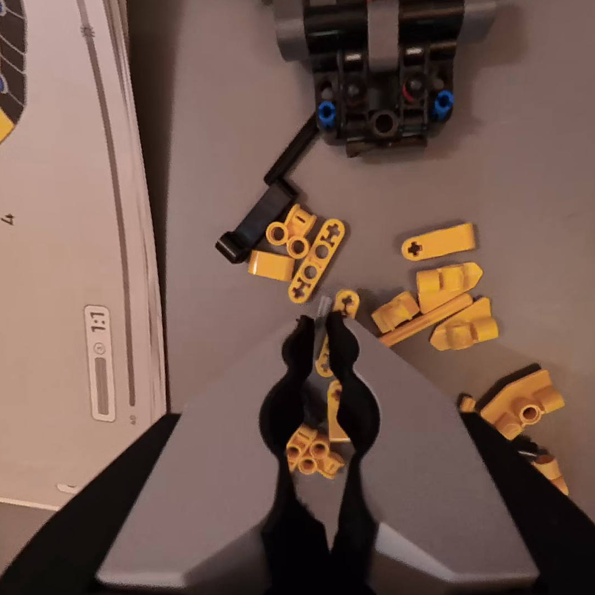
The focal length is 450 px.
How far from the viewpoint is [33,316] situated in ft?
0.585

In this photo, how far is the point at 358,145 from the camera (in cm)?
14.3

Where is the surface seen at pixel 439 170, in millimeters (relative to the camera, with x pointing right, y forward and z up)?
(47, 154, 40)

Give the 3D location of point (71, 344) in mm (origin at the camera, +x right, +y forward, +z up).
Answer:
(-86, 178, -20)

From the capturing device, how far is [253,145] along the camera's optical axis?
6.40 inches

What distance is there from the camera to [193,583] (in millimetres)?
58

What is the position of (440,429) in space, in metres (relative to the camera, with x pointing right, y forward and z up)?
(0.030, 0.087, -0.028)

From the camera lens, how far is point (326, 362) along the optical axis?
133 millimetres

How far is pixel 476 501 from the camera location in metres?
0.070

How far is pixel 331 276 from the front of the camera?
0.162 metres

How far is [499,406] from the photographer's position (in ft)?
0.500

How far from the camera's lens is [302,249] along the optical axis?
6.33 inches
